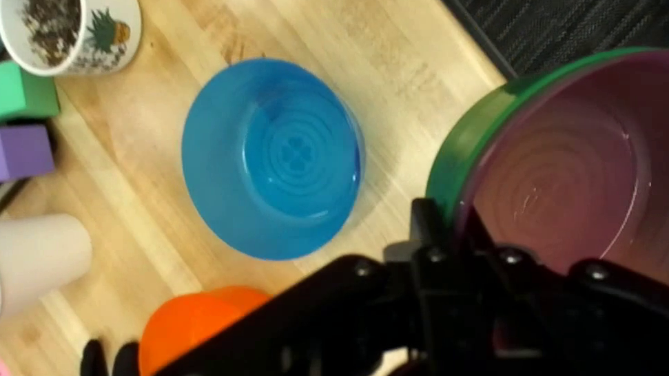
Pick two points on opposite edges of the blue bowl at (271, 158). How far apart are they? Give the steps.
Real size ≈ 12.1 cm
Edge pixels: (201, 90), (341, 229)
Size in pixels = √((341 − 201)² + (229 − 90)²) = 197 px
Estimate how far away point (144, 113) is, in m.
0.382
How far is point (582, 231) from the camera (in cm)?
21.3
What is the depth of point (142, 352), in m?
0.355
